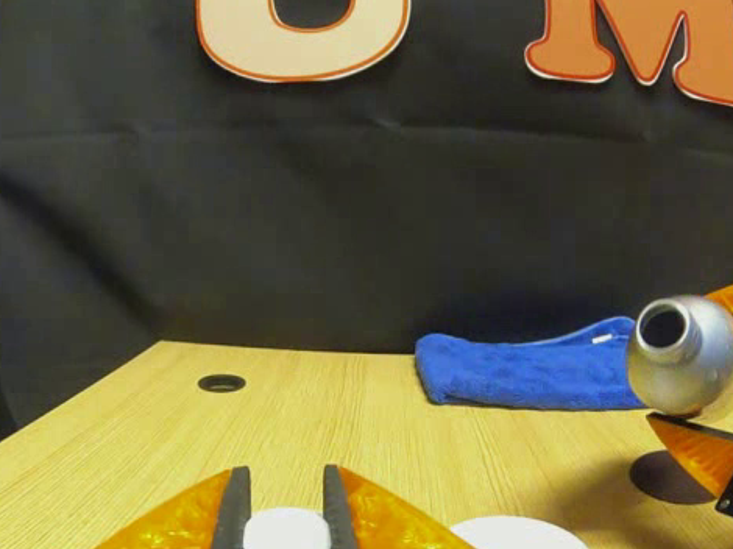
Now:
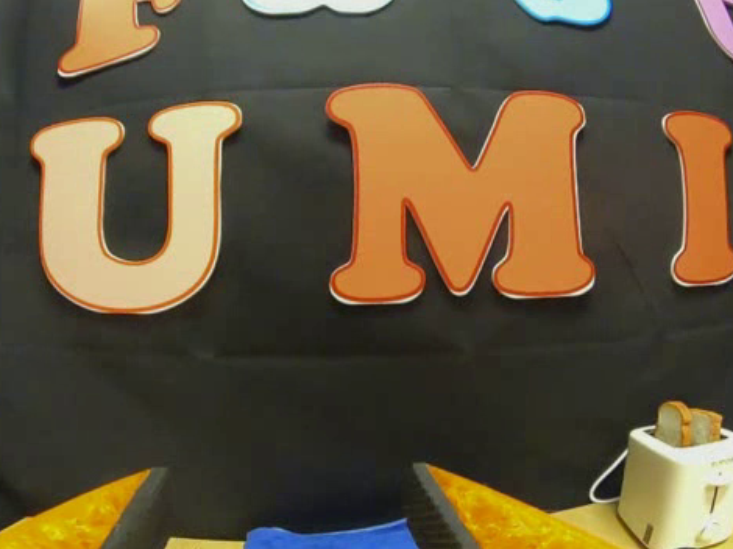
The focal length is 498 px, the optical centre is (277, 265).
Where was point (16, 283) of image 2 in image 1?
[165, 67]
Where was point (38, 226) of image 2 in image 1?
[195, 6]
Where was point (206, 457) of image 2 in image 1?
[388, 250]
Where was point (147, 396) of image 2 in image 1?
[326, 179]
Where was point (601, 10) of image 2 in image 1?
out of view
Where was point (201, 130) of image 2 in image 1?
out of view
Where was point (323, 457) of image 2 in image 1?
[513, 252]
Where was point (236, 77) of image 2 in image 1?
out of view
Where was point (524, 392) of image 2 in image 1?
[700, 202]
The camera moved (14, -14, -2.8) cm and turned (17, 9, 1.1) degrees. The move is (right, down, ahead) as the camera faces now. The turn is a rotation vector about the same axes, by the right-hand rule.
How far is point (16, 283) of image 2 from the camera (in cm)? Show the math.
Same point in image 1: (165, 67)
Lens distortion: too large to triangulate
Estimated depth ≈ 65.8 cm
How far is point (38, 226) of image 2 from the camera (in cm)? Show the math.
Same point in image 1: (195, 6)
Lens distortion: too large to triangulate
Estimated depth ≈ 67.4 cm
